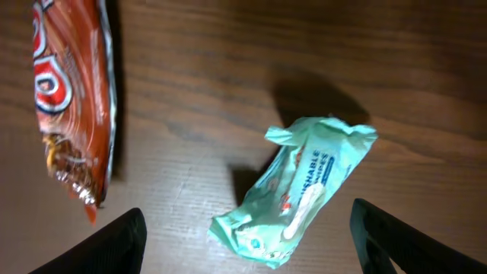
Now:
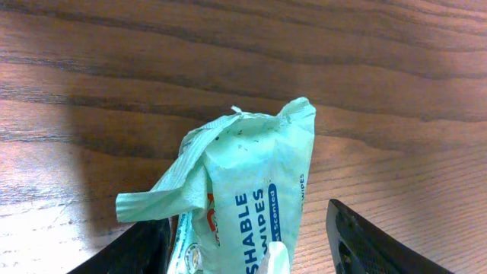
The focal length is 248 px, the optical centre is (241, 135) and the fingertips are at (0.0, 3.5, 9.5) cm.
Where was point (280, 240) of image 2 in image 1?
[324, 186]
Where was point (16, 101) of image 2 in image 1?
[202, 94]
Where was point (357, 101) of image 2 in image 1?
[401, 115]
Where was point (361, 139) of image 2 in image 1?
[402, 144]
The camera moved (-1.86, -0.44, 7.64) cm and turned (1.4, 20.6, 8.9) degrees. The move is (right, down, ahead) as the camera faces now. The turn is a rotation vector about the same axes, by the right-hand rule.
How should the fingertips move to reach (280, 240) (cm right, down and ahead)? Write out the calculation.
Match in image 1: (324, 186)
Lens distortion: small
With the camera's turn undone = (324, 186) rotated by (-1.4, -20.6, -8.9) degrees = (239, 183)
Parallax in y = 183 - 240 = -57 px
Pixels from centre = 183 - 135 = 48 px
Depth = (focal length * move down - pixels from centre * move ahead) / parallax = (248 * (-0.44) - 48 * 7.64) / (-57) = (-109.12 - 366.72) / (-57) = -475.84 / (-57) = 8.3 cm
Right of the camera = (x - centre x) * depth / focal length = (280 - 241) * 8.3 / 248 = 1.3 cm
Down from the camera = (y - centre y) * depth / focal length = (240 - 135) * 8.3 / 248 = 3.5 cm
From the fingertips = (right, down, depth) - fingertips = (1.3, 3.5, 8.3) - (0.0, 3.5, 9.5) = (1.3, 0.0, -1.2) cm
Between the fingers? yes
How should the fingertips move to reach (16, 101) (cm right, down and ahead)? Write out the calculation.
Match in image 1: (202, 94)
Lens distortion: small
With the camera's turn undone = (202, 94) rotated by (-1.4, -20.6, -8.9) degrees = (95, 110)
Parallax in x = 95 - 16 = 79 px
Pixels from centre = 95 - 241 = -146 px
Depth = (focal length * move right - pixels from centre * move ahead) / parallax = (248 * (-1.86) - (-146) * 7.64) / 79 = (-461.28 - (-1115.44)) / 79 = 654.16 / 79 = 8.3 cm
Right of the camera = (x - centre x) * depth / focal length = (16 - 241) * 8.3 / 248 = -7.5 cm
Down from the camera = (y - centre y) * depth / focal length = (101 - 135) * 8.3 / 248 = -1.1 cm
From the fingertips = (right, down, depth) - fingertips = (-7.5, -1.1, 8.3) - (0.0, 3.5, 9.5) = (-7.5, -4.6, -1.2) cm
Between the fingers? no
